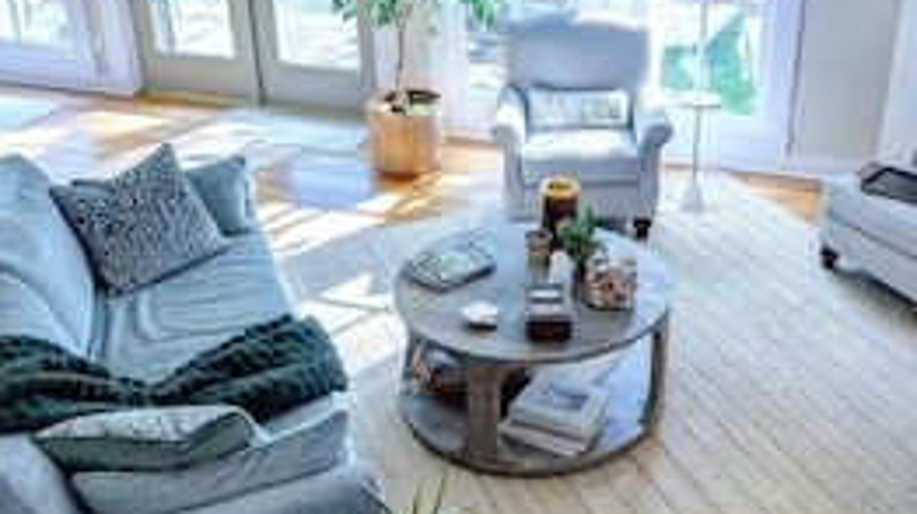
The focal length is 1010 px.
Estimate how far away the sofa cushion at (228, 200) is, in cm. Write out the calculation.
Endpoints: (215, 158), (232, 237)
Physical span ≈ 29.1 cm
Span in pixels = √((232 - 215)² + (237 - 158)²) = 81 px
Distance from the camera = focal length × physical span / span in pixels = 1010 × 29.1 / 81 = 362.9 cm
